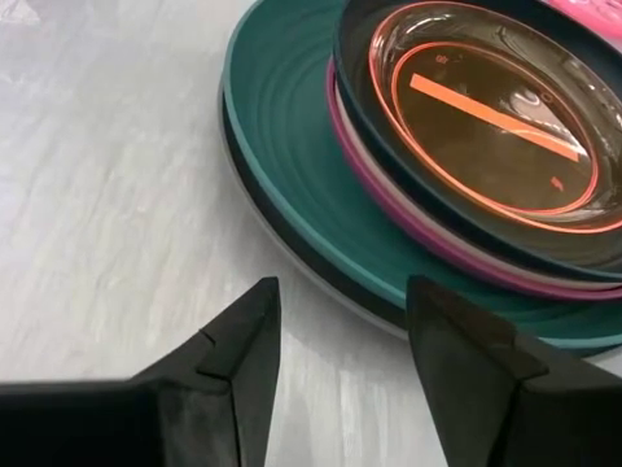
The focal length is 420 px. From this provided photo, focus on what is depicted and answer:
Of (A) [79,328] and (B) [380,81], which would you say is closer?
(A) [79,328]

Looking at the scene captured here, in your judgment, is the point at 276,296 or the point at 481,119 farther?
the point at 481,119

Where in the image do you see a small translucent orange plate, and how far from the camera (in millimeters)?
(495, 110), 223 millimeters

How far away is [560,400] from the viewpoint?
2.04 inches

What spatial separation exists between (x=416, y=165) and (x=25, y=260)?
0.16m

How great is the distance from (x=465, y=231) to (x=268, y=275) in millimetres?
84

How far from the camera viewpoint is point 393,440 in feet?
0.53

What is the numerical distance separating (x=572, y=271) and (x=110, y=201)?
192 mm

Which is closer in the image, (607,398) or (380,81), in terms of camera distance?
(607,398)

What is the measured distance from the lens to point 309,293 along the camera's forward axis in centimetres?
18.6

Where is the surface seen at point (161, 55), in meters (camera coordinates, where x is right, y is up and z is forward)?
(-0.089, 0.106, 0.247)

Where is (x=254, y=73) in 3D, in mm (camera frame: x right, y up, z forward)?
(-29, 82, 217)

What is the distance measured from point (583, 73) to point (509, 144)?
2.94 inches

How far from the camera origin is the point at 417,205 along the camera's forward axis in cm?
16.3

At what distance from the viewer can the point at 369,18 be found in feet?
0.69

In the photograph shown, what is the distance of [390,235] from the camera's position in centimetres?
19.3

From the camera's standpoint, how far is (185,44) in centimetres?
25.7

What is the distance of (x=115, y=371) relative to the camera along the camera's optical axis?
15.2cm
